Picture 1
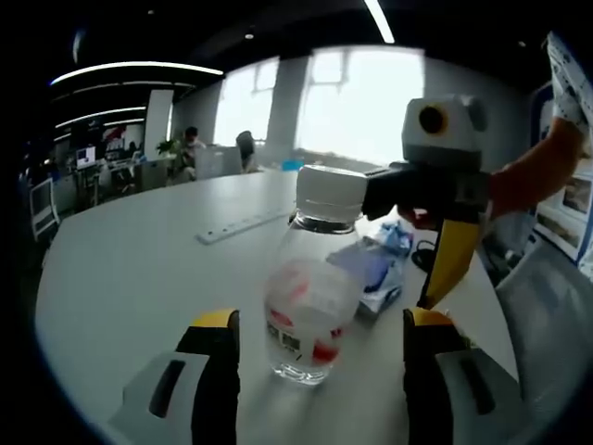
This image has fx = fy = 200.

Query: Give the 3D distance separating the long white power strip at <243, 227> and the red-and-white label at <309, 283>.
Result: 37.9 centimeters
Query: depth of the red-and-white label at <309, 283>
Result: 8.6 centimeters
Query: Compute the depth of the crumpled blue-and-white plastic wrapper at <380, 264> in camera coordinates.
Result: 34.0 centimeters
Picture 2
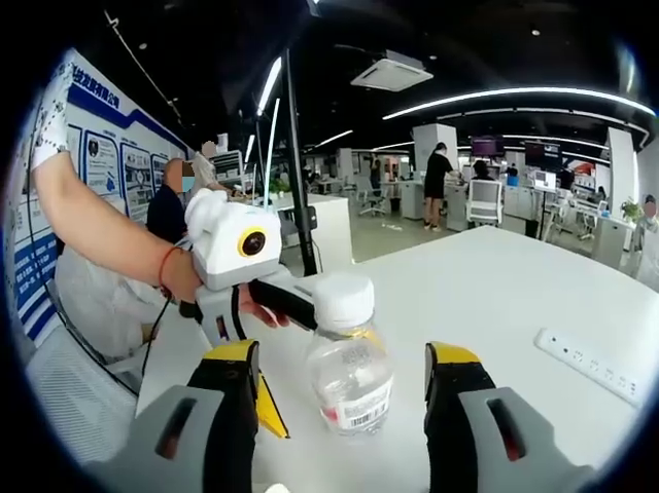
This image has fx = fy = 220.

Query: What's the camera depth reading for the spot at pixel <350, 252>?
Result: 208.3 centimeters
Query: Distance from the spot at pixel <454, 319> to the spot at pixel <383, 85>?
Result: 361.1 centimeters
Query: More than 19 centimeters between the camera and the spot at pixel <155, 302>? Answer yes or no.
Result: yes
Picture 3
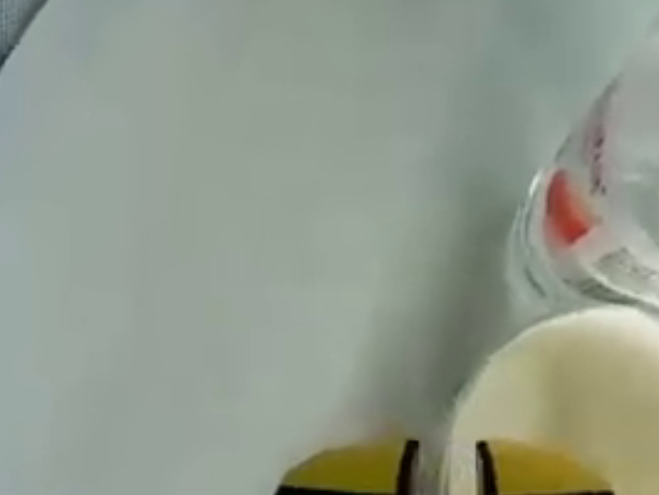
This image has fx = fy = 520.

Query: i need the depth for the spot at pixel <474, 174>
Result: 19.8 centimeters
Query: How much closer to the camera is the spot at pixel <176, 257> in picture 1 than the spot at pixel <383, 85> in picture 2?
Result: 237.7 centimeters
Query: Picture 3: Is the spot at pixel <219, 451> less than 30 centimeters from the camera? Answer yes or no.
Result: yes
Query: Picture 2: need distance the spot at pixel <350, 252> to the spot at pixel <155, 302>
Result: 178.0 centimeters
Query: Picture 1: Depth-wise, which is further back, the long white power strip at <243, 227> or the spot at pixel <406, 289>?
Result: the long white power strip at <243, 227>
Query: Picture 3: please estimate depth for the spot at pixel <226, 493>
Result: 18.0 centimeters
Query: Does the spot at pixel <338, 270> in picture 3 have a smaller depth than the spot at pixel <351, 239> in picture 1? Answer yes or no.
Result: no
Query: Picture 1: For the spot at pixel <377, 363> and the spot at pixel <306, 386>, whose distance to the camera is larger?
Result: the spot at pixel <377, 363>
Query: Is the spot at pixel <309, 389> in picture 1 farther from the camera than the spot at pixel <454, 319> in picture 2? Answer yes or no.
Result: no
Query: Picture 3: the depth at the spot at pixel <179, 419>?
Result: 18.8 centimeters
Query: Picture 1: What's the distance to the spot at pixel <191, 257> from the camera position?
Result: 28.8 centimeters
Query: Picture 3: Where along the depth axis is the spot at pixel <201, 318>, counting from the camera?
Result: 19.6 centimeters
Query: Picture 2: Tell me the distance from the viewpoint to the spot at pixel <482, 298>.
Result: 35.0 centimeters
